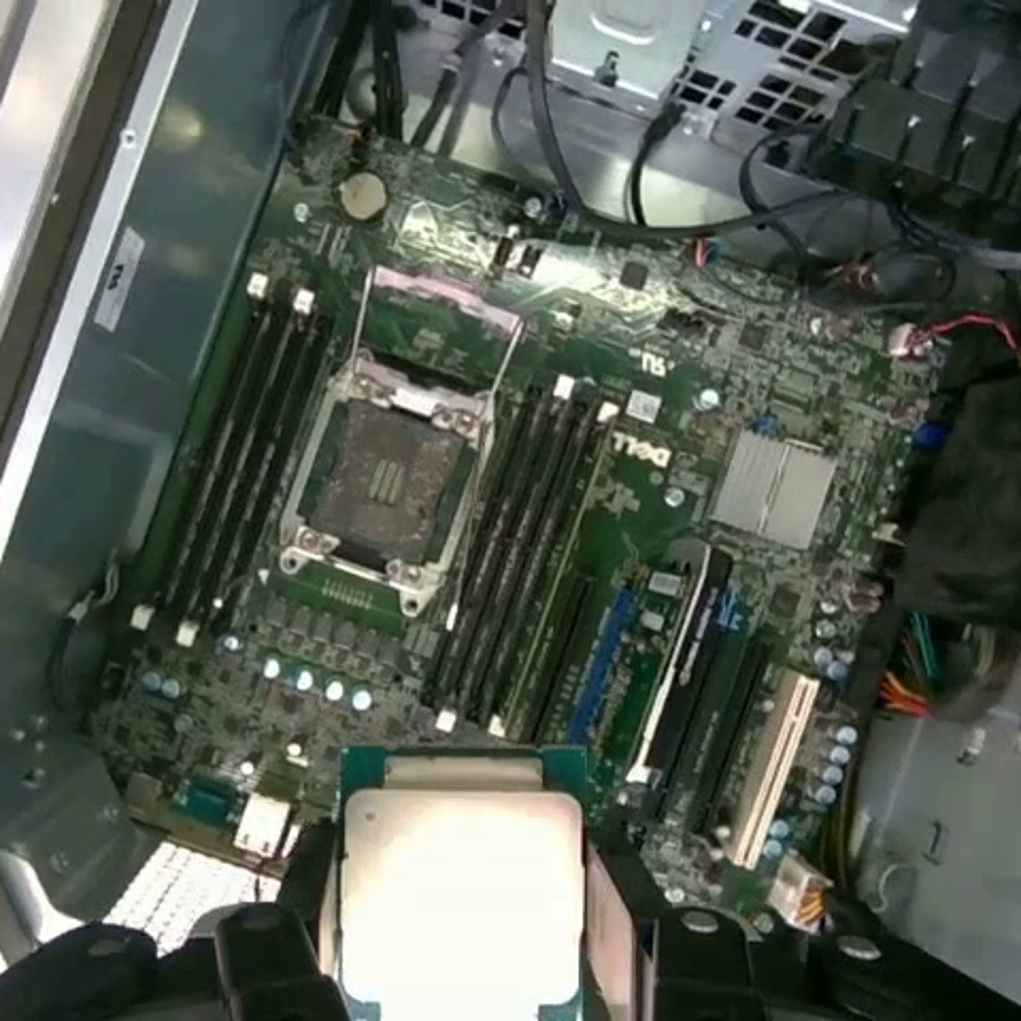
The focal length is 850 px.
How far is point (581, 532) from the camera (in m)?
0.37
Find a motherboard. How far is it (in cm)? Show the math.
Position in the image: (509, 488)
Opposite edges: (178, 453), (845, 679)
Apparent size = √((845 − 178)² + (679 − 453)²) = 704 px
Actual size ≈ 30.6 cm
Depth = focal length × actual size / apparent size = 850 × 30.6 / 704 = 36.9 cm
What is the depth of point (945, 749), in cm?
32.1
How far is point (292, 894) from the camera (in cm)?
12.1
